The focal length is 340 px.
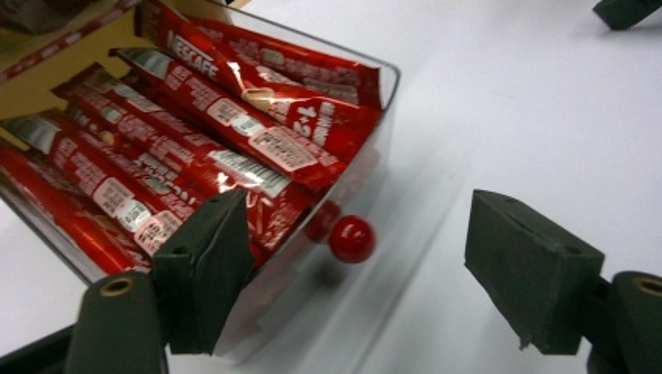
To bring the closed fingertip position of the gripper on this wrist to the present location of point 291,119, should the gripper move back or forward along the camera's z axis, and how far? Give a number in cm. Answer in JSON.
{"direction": "forward", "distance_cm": 1.9}

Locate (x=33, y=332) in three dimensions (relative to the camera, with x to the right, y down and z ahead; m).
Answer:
(-0.151, 0.074, 0.171)

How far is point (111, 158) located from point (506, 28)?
25.6cm

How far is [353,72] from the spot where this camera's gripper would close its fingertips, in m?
0.050

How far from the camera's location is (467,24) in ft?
0.834

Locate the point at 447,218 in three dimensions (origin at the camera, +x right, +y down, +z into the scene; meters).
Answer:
(0.052, 0.014, 0.153)

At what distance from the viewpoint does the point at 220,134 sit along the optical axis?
0.441 ft

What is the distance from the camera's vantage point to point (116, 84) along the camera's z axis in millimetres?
154

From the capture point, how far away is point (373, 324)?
13.1cm

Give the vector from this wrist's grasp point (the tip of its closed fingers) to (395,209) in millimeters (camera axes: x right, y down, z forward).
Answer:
(21, 3, 49)

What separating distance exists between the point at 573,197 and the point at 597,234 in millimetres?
19

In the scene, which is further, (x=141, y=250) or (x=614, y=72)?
(x=614, y=72)

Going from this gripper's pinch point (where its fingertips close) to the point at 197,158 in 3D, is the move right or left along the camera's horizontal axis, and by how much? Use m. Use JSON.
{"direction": "left", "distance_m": 0.060}

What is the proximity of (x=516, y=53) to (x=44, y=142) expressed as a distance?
0.846 feet

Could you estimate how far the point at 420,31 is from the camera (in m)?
0.263

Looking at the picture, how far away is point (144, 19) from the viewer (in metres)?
0.154

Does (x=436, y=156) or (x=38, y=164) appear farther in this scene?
(x=436, y=156)

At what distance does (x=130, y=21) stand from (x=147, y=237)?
11.0cm

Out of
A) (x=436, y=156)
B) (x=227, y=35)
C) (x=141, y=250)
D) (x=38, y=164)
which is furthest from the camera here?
(x=436, y=156)

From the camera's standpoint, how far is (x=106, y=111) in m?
0.146

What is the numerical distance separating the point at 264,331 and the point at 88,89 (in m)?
0.132

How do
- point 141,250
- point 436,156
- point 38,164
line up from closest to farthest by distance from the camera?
point 141,250 → point 38,164 → point 436,156

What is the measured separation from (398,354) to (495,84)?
16.4 cm

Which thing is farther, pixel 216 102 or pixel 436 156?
pixel 436 156

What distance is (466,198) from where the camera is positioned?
0.157m

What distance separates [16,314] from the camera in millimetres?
182

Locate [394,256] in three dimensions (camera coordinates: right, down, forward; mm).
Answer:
(27, 30, 147)
